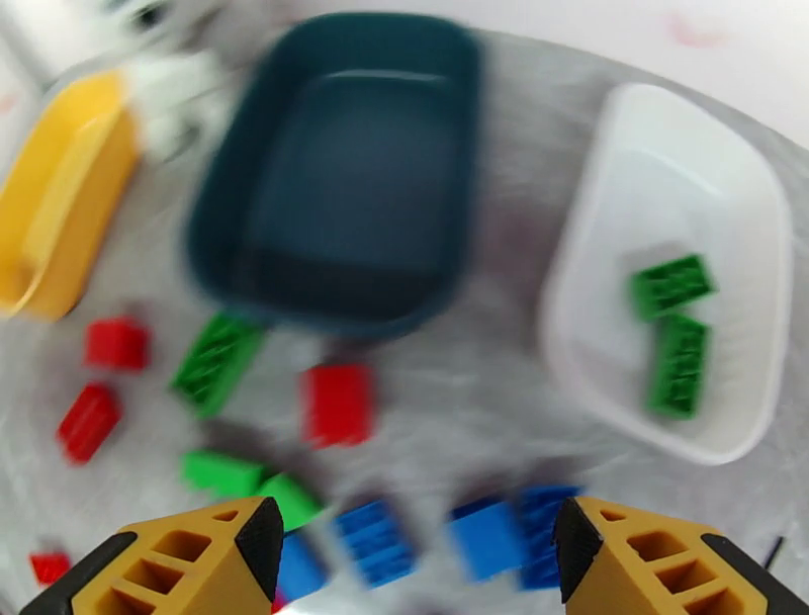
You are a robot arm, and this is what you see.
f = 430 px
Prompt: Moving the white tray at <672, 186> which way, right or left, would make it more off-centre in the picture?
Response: Right

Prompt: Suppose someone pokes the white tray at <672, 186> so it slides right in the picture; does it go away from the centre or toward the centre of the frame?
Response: Away from the centre

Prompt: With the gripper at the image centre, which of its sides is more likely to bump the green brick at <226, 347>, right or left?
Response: Left

